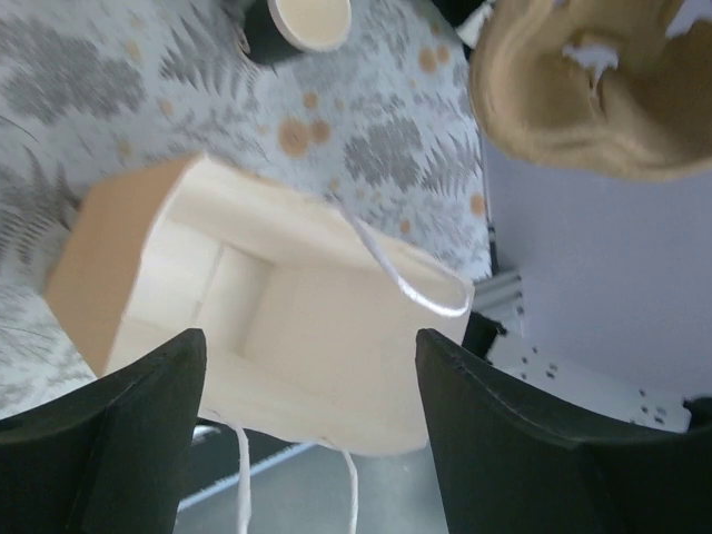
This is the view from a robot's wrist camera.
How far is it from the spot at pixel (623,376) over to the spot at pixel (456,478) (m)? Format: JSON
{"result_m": 0.805}
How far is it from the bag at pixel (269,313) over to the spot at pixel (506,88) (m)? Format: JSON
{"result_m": 0.372}
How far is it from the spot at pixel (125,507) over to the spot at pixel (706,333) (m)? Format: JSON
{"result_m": 0.809}
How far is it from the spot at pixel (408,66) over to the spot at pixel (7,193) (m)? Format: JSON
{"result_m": 0.535}
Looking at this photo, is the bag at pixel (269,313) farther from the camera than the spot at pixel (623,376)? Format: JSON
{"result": false}
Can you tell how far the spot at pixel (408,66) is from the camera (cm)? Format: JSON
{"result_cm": 69.4}
